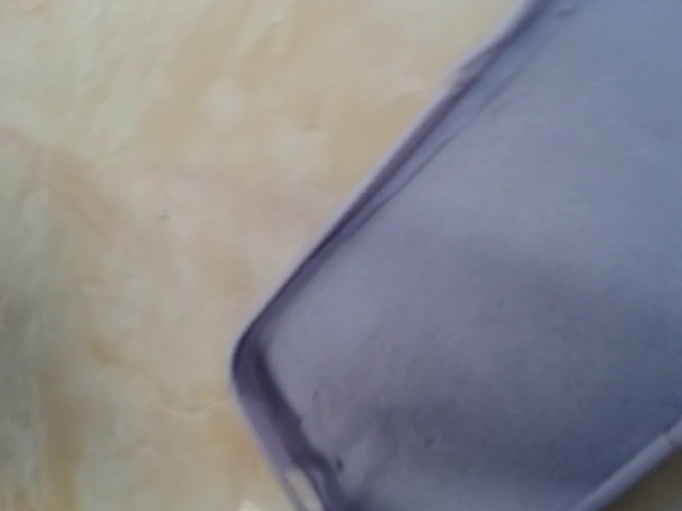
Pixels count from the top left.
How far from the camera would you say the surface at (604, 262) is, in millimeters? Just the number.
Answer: 105
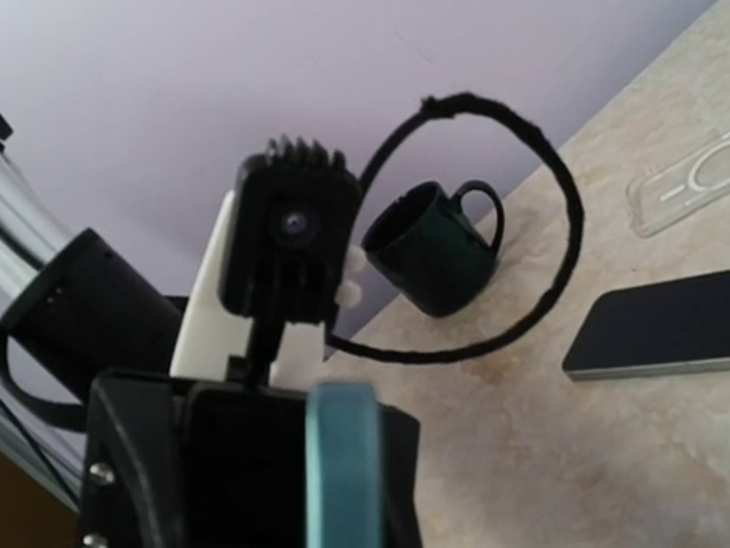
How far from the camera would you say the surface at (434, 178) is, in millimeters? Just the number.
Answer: 804
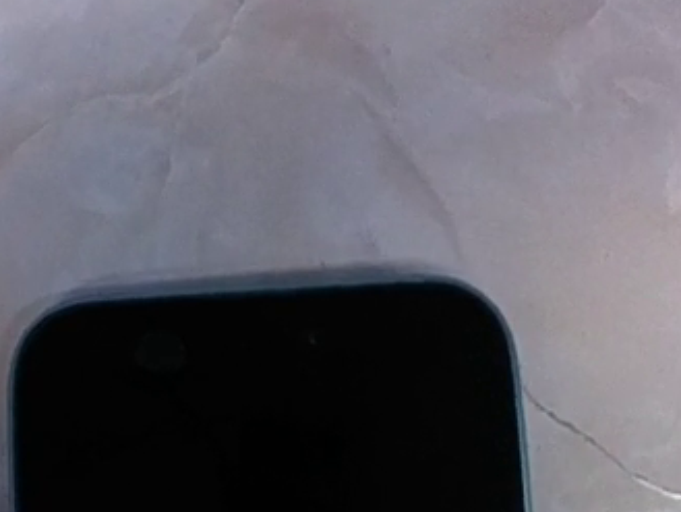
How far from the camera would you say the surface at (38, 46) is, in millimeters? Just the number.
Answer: 122
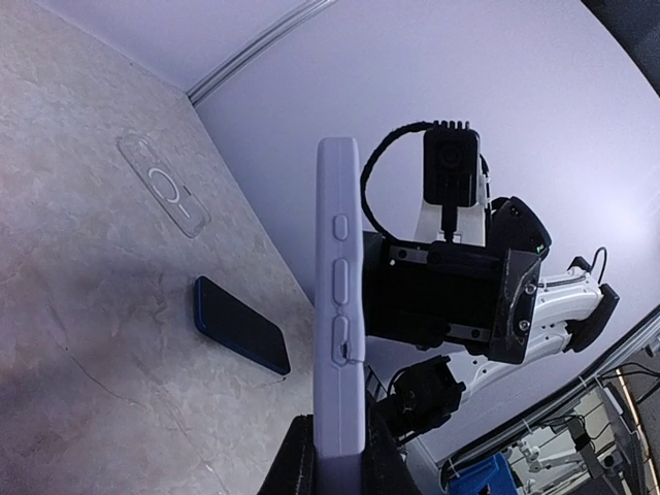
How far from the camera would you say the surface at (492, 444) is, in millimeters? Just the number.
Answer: 624
